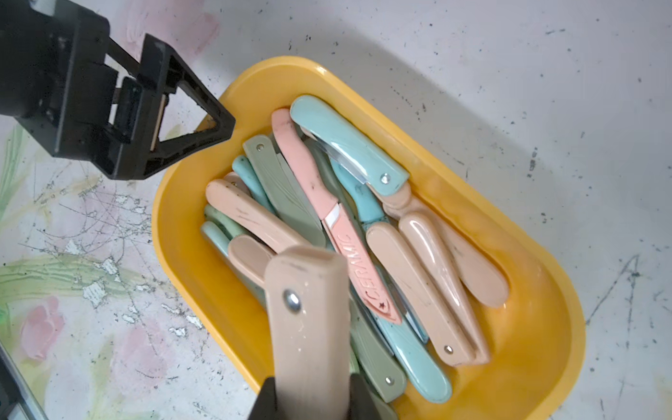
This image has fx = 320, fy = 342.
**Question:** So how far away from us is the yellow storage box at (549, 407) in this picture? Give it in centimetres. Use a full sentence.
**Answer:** The distance between the lens and the yellow storage box at (549, 407) is 16.1 cm.

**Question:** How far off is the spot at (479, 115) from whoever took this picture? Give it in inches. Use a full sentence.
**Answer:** From the viewpoint of this photo, the spot at (479, 115) is 9.5 in away.

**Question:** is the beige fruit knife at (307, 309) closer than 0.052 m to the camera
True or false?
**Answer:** false

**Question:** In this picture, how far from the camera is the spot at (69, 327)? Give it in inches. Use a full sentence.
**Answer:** Relative to the camera, the spot at (69, 327) sits at a depth of 11.9 in.

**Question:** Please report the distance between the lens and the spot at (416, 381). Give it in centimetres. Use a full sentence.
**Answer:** The camera is separated from the spot at (416, 381) by 22.1 cm.

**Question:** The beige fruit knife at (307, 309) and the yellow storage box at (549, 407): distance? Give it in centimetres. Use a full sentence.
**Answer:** Going straight from the beige fruit knife at (307, 309) to the yellow storage box at (549, 407) covers 15.3 cm.

